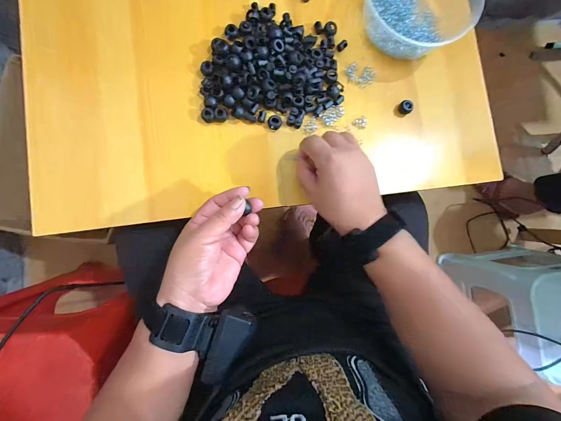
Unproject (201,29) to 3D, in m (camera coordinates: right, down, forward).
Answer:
(-0.103, -0.235, 0.342)

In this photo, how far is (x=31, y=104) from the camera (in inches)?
12.35

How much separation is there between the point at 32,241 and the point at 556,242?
1.602m

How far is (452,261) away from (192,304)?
0.880 metres

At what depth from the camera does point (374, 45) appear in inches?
13.83

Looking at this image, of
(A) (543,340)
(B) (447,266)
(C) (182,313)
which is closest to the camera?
(C) (182,313)

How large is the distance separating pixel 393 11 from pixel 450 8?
106 mm

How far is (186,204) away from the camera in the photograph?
0.326 metres

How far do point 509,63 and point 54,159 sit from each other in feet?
4.904

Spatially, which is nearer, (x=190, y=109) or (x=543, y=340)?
(x=190, y=109)

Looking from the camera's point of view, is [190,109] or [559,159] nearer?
[190,109]

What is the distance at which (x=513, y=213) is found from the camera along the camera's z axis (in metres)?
0.858

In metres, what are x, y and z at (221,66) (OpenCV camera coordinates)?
(-0.072, -0.175, 0.321)

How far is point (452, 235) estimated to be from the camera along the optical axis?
0.883 m

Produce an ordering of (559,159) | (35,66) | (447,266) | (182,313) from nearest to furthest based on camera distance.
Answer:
(182,313)
(35,66)
(447,266)
(559,159)

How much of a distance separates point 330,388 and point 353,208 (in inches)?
6.33

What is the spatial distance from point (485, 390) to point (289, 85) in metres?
0.361

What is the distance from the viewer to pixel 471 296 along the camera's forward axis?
0.757m

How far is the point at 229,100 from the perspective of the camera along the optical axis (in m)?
0.321

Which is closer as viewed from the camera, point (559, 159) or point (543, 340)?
point (543, 340)

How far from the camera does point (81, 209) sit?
1.095 feet

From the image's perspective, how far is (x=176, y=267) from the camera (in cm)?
24.6

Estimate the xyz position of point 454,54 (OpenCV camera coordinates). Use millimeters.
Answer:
(241, -215, 364)
